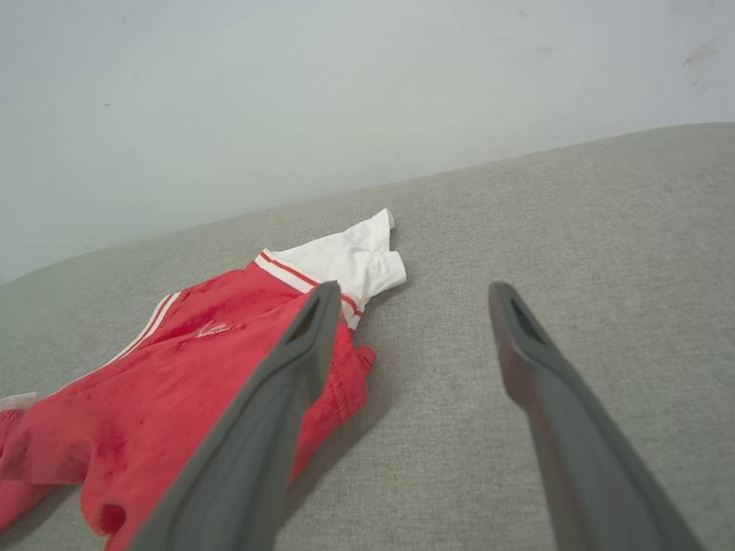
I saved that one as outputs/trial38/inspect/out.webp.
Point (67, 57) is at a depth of 565 mm.
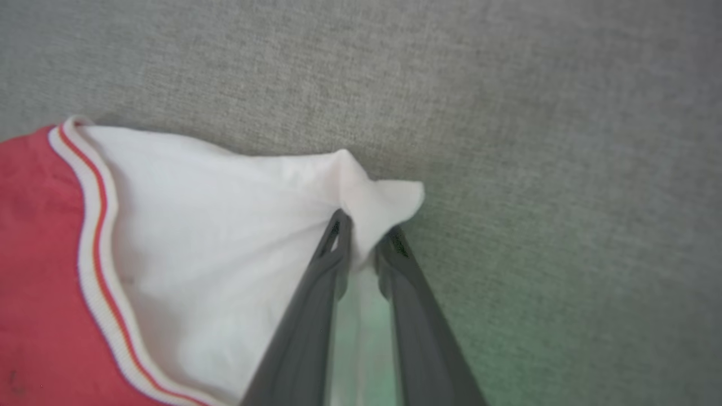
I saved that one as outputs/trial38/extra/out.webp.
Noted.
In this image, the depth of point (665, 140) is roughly 79 mm.
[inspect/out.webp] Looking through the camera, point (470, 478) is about 175 mm away.
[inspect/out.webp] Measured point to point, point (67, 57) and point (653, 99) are 845 mm apart.
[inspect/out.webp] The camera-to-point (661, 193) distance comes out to 274 mm.
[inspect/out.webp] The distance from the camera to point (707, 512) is 134 mm.
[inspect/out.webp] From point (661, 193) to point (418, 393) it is 257 mm.
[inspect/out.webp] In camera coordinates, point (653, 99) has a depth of 468 mm.
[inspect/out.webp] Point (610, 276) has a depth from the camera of 229 mm.
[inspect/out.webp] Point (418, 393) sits 214 mm from the camera.
